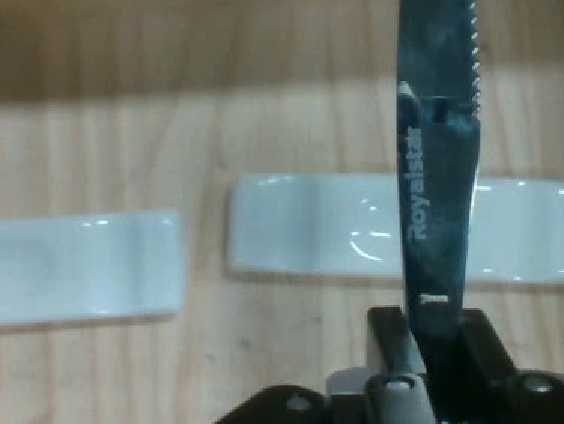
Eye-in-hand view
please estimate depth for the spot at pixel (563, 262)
29.1 cm
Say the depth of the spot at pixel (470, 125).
16.5 cm
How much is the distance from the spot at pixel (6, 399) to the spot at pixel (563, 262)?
18.3 cm
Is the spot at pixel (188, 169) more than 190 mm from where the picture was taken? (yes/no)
Yes
